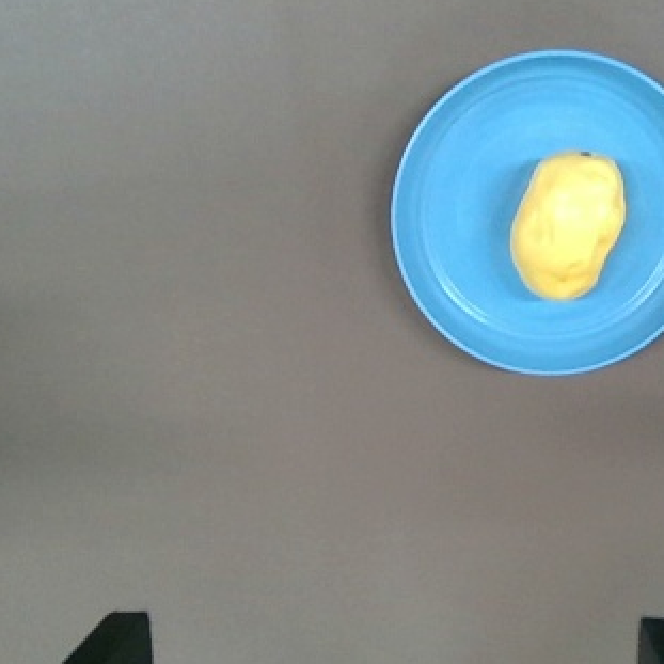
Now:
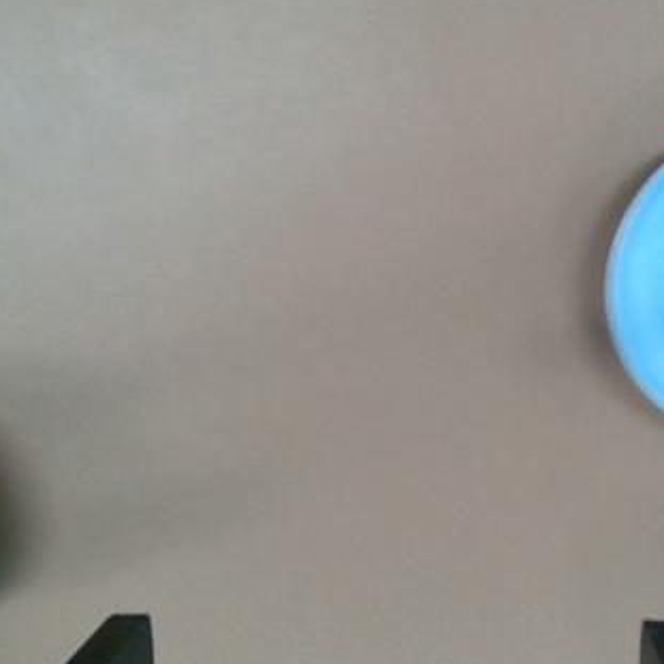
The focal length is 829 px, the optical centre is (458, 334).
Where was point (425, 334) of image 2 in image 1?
[208, 195]
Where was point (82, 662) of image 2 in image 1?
on the gripper
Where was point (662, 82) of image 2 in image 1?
out of view
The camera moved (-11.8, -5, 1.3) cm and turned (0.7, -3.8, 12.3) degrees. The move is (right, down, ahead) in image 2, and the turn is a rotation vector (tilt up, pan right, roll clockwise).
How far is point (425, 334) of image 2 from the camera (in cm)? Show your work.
In image 1: (208, 195)
Lens distortion: small
Corrected for the turn = (208, 195) rotated by (-0.7, 3.8, -12.3) degrees = (245, 257)
Disparity in x = 245 - 425 = -180 px
Pixels from centre = 245 - 458 = -213 px
Depth = (focal length * move right - pixels from centre * move ahead) / disparity = (829 * (-11.8) - (-213) * 1.3) / (-180) = (-9782.2 - (-276.9)) / (-180) = -9505.3 / (-180) = 52.8 cm
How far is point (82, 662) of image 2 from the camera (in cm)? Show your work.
In image 1: it moves with the camera, so can't triangulate
Depth by eye ≈ 12.9 cm
